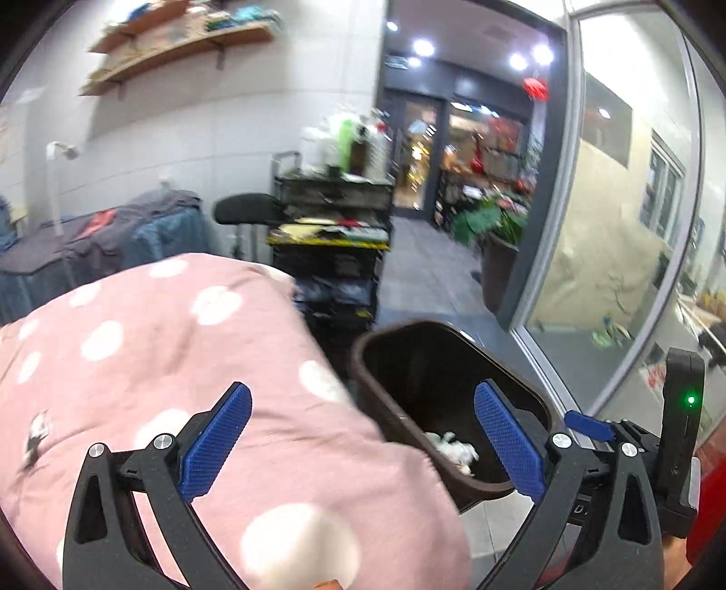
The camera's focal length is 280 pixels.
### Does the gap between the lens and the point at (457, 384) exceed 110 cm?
Nope.

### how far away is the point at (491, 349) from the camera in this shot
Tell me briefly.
The point at (491, 349) appears at a camera distance of 147.9 cm.

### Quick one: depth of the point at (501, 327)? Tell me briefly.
Seen from the camera, the point at (501, 327) lies at a depth of 167.0 cm.

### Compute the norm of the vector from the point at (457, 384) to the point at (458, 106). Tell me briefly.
The distance from the point at (457, 384) to the point at (458, 106) is 449.2 cm.

